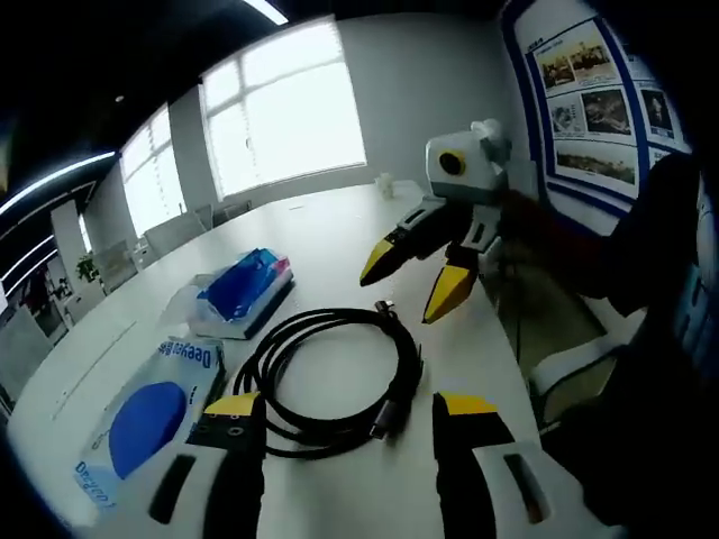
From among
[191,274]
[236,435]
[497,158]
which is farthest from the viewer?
[191,274]

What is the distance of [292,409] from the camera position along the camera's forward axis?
14.8cm

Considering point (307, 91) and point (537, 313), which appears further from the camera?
point (307, 91)

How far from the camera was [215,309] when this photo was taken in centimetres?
21.9

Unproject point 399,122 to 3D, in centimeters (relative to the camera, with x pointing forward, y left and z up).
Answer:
(166.0, -36.3, 137.4)

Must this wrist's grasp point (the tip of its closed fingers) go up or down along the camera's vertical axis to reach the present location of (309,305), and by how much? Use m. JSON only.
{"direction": "up", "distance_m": 0.026}

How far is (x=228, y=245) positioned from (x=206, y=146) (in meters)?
2.477

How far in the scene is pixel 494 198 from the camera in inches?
7.41

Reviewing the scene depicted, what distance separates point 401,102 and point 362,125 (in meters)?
0.409

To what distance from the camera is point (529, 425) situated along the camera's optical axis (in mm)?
98

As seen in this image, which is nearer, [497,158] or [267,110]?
[497,158]

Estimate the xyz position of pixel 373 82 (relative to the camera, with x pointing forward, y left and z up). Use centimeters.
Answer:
(150.7, -14.6, 175.7)

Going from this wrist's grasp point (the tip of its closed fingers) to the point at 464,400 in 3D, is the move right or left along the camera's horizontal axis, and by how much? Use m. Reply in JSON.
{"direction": "right", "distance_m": 0.047}

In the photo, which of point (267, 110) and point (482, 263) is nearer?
point (482, 263)

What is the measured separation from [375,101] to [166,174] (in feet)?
9.734

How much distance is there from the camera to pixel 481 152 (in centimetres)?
16.4

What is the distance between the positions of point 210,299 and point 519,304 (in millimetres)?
1489

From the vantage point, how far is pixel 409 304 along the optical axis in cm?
23.9

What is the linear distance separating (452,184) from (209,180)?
2.989 metres

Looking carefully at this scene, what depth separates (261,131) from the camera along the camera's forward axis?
6.405ft

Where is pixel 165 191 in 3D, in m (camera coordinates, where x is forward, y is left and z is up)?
(2.438, 2.803, 1.363)

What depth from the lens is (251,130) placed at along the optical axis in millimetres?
1956

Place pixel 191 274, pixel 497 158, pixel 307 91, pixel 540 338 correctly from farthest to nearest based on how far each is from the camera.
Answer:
pixel 307 91 > pixel 540 338 > pixel 191 274 > pixel 497 158

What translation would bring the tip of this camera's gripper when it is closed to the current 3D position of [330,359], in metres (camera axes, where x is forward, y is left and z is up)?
(0.064, 0.019, -0.012)

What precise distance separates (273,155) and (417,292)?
7.960ft

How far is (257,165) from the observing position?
2.147 m

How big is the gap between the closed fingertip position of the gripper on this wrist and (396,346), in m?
0.062
